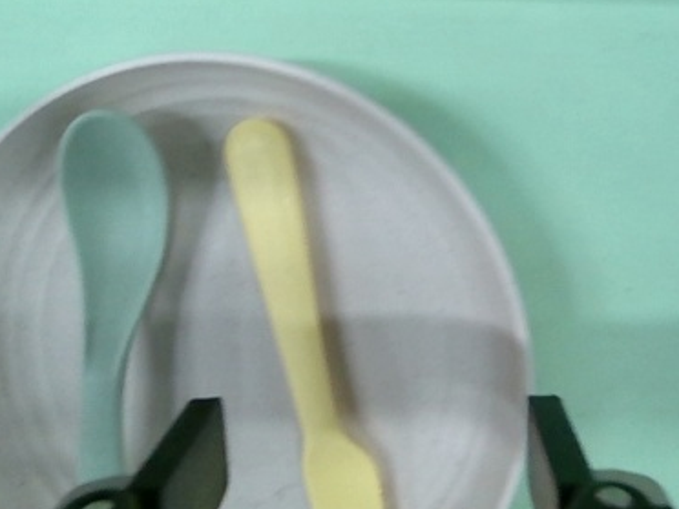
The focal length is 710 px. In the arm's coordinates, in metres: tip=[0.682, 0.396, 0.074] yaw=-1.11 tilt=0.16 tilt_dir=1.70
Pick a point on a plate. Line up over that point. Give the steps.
Plate: pixel (424, 311)
Going straight down, the gripper lands at: (419, 336)
Error right in the picture ≈ 0.002 m
Error up in the picture ≈ 0.008 m
Picture right, in the arm's axes = (cos(yaw), sin(yaw)) = (cos(-1.11), sin(-1.11)) = (0.445, -0.896)
Picture up, in the arm's axes = (-sin(yaw), cos(yaw)) = (0.896, 0.445)
Move = error right * picture right + error up * picture up = 0.002 * (0.445, -0.896) + 0.008 * (0.896, 0.445) = (0.008, 0.002) m
Target = tip + move = (0.682, 0.396) + (0.008, 0.002) = (0.690, 0.398) m
Distance to move = sqrt(0.008^2 + 0.002^2) = 0.008 m
Lined up before moving (within 0.02 m)? 0.008 < 0.02, so yes
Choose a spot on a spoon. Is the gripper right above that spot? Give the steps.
Spoon: pixel (115, 192)
Going straight down, the gripper lands at: (419, 336)
Error right in the picture ≈ -0.095 m
Error up in the picture ≈ 0.049 m
Picture right, in the arm's axes = (cos(yaw), sin(yaw)) = (cos(-1.11), sin(-1.11)) = (0.445, -0.896)
Picture up, in the arm's axes = (-sin(yaw), cos(yaw)) = (0.896, 0.445)
Move = error right * picture right + error up * picture up = -0.095 * (0.445, -0.896) + 0.049 * (0.896, 0.445) = (0.002, 0.107) m
Target = tip + move = (0.682, 0.396) + (0.002, 0.107) = (0.684, 0.503) m
Distance to move = sqrt(0.002^2 + 0.107^2) = 0.107 m
Lined up (within 0.02 m)? 0.107 >= 0.02, so no
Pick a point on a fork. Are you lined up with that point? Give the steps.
Fork: pixel (342, 482)
Going straight down, the gripper lands at: (419, 336)
Error right in the picture ≈ -0.026 m
Error up in the picture ≈ -0.048 m
Picture right, in the arm's axes = (cos(yaw), sin(yaw)) = (cos(-1.11), sin(-1.11)) = (0.445, -0.896)
Picture up, in the arm's axes = (-sin(yaw), cos(yaw)) = (0.896, 0.445)
Move = error right * picture right + error up * picture up = -0.026 * (0.445, -0.896) + (-0.048) * (0.896, 0.445) = (-0.055, 0.002) m
Target = tip + move = (0.682, 0.396) + (-0.055, 0.002) = (0.627, 0.398) m
Distance to move = sqrt((-0.055)^2 + 0.002^2) = 0.055 m
Lined up (within 0.02 m)? 0.055 >= 0.02, so no
